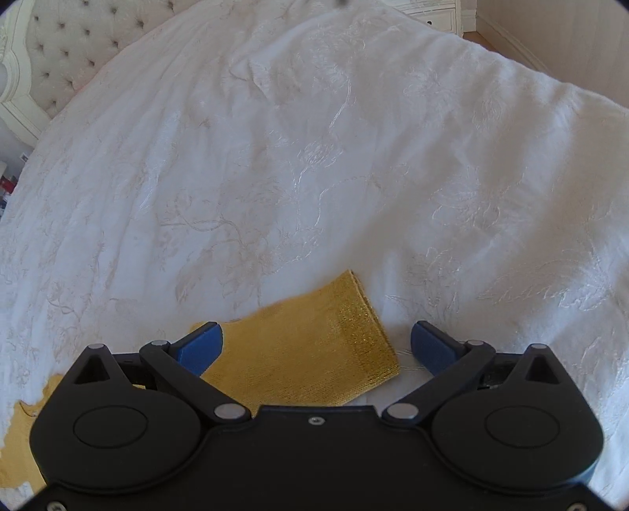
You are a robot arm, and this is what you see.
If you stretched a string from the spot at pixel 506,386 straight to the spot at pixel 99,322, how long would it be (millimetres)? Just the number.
411
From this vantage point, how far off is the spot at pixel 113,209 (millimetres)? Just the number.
376
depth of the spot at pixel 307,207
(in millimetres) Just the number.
243
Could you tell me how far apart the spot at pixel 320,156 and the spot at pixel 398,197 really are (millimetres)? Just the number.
96
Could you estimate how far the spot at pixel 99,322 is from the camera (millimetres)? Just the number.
294
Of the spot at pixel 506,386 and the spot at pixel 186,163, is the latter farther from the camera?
Yes
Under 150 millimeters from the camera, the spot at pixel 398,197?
No
